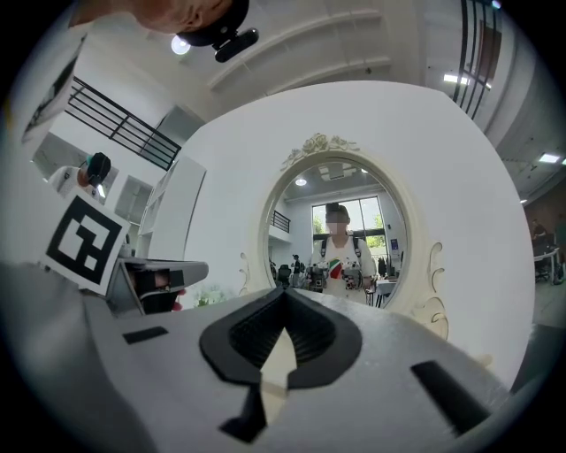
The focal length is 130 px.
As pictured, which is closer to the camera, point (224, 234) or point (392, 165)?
point (392, 165)

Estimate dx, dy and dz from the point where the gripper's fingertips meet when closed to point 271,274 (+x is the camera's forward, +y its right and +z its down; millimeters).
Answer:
(333, -38, 121)

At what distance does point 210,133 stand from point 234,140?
1.054 metres

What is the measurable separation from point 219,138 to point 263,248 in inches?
52.69

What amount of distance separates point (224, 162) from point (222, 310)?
41.19 inches

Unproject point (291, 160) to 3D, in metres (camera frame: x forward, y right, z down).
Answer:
(0.484, 0.025, -0.244)

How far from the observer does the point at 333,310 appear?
7.0cm

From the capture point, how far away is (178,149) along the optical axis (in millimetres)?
2588

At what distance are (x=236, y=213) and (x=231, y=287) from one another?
0.328 meters

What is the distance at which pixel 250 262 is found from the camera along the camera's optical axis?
0.451 meters

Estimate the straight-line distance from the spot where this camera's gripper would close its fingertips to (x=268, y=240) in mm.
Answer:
387

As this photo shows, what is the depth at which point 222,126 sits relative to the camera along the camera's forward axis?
132.6 cm

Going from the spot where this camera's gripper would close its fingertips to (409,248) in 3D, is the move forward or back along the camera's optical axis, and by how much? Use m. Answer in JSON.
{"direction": "forward", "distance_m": 0.153}

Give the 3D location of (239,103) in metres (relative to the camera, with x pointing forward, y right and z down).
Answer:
(3.088, -1.373, -3.607)

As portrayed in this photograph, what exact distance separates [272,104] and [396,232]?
120.6 centimetres

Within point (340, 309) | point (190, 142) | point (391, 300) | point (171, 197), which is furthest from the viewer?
point (190, 142)

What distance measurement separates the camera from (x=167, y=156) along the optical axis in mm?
2371

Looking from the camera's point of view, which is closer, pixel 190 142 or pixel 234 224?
pixel 234 224

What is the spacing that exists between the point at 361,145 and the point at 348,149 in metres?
0.047

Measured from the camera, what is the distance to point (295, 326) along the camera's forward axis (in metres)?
0.086

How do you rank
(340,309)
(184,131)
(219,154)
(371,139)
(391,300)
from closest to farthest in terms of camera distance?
1. (340,309)
2. (391,300)
3. (371,139)
4. (219,154)
5. (184,131)

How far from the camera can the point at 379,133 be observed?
379 mm

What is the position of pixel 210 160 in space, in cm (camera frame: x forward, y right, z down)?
(105.9, -67.4, -57.8)

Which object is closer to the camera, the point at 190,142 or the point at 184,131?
the point at 190,142

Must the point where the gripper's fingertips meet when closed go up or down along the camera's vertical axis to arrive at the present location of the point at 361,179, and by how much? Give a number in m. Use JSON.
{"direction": "up", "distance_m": 0.201}

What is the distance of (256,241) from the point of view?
0.464 meters

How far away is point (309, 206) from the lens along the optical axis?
18.01 inches
